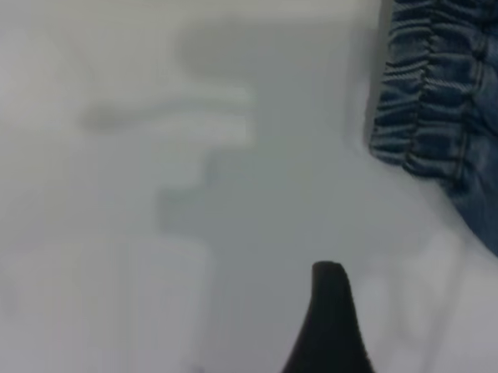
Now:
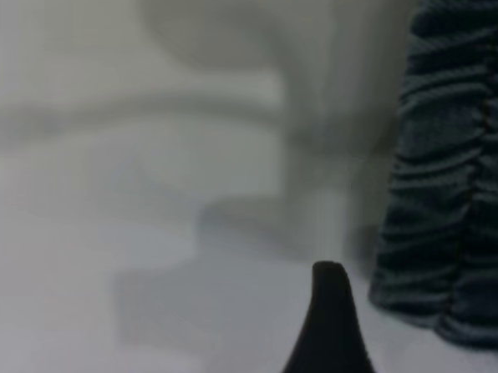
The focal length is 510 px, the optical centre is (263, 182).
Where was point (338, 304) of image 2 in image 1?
on the gripper
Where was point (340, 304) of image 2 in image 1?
on the gripper
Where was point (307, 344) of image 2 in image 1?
on the gripper
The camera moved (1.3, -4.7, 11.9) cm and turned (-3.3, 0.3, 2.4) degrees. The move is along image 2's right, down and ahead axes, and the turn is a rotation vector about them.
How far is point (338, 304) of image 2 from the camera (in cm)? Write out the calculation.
In image 1: it moves with the camera, so can't triangulate
Depth ≈ 10.4 cm
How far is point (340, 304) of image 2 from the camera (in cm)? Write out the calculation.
In image 1: it moves with the camera, so can't triangulate
Depth ≈ 10.4 cm
